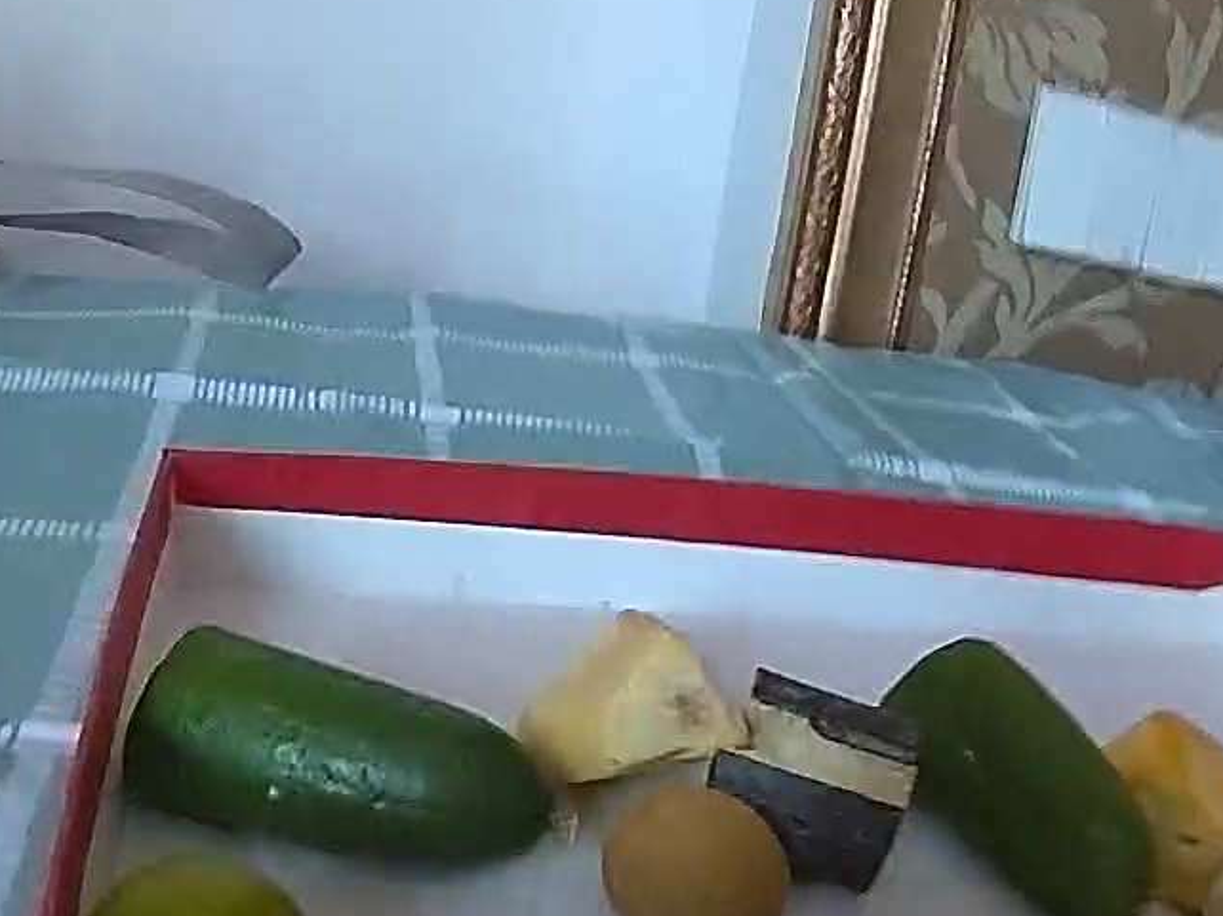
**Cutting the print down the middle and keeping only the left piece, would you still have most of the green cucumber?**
Yes

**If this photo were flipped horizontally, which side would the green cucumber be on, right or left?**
Right

